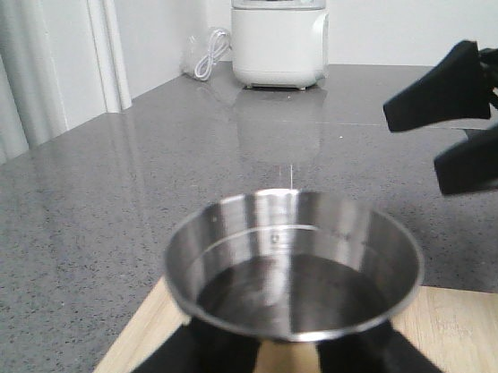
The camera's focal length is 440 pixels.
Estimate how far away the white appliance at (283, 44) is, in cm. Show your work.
Actual size ≈ 20.3 cm
Edges: (233, 44), (327, 44)
Size in pixels = 327 - 233 = 94 px
Depth = focal length * actual size / size in pixels = 440 * 20.3 / 94 = 95.0 cm
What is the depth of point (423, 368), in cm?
7.9
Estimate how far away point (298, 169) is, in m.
0.57
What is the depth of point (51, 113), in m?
0.70
